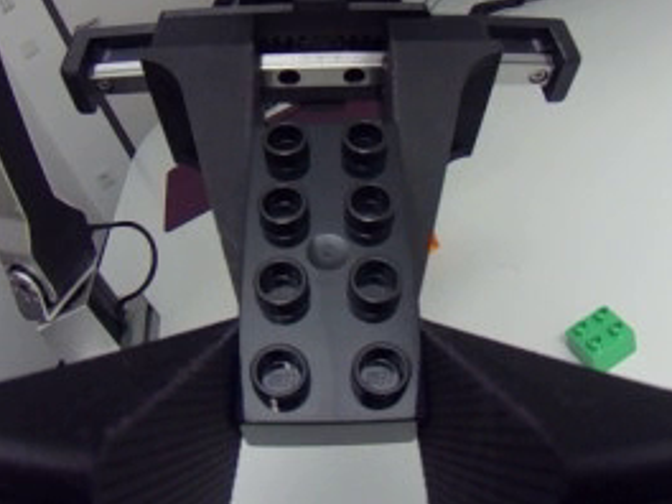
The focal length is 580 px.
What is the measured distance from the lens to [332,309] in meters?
0.101

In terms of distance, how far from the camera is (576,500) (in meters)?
0.039

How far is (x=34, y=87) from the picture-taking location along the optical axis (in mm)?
2535

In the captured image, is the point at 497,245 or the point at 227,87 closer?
the point at 227,87

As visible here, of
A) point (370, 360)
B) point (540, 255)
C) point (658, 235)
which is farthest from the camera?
point (540, 255)

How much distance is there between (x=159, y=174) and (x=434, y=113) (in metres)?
0.930

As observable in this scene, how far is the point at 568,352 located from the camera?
0.341m

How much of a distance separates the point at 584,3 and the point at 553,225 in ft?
1.866

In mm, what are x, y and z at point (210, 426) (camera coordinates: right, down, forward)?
(-18, 25, 80)

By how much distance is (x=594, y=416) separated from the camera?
49 millimetres

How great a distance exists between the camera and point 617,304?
0.352 metres

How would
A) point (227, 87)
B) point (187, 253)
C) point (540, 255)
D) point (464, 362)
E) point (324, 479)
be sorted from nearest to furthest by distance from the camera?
1. point (464, 362)
2. point (227, 87)
3. point (324, 479)
4. point (540, 255)
5. point (187, 253)

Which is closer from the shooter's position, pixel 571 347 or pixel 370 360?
pixel 370 360

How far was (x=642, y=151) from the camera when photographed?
461 millimetres

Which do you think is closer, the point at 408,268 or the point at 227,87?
the point at 408,268

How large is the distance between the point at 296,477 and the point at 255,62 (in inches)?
11.25

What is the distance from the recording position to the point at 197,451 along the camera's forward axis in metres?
0.074

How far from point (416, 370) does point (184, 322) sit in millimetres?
500

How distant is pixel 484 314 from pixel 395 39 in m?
0.291

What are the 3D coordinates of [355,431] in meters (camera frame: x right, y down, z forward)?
(0.003, 0.030, 0.094)

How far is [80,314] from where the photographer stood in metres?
0.465

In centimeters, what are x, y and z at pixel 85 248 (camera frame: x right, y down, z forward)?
(-22.0, 0.1, 47.7)

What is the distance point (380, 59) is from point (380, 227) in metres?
0.081
